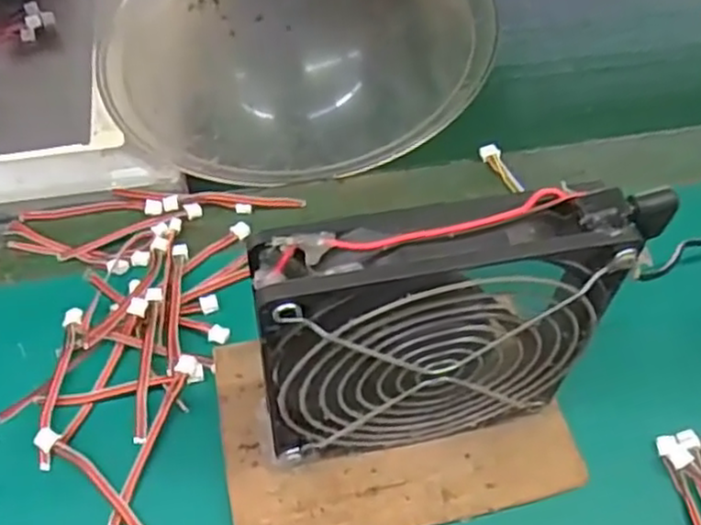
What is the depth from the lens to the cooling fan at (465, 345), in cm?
25.2
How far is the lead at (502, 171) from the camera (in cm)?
39.3
